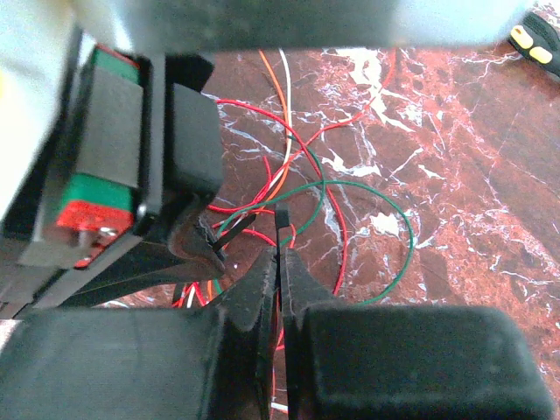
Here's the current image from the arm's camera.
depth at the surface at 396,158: 24.2 centimetres
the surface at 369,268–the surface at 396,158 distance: 8.3 centimetres
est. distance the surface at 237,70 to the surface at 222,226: 11.1 centimetres
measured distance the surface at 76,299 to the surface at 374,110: 21.8 centimetres
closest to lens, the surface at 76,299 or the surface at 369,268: the surface at 76,299
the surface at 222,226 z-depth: 19.8 centimetres
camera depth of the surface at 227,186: 20.8 centimetres
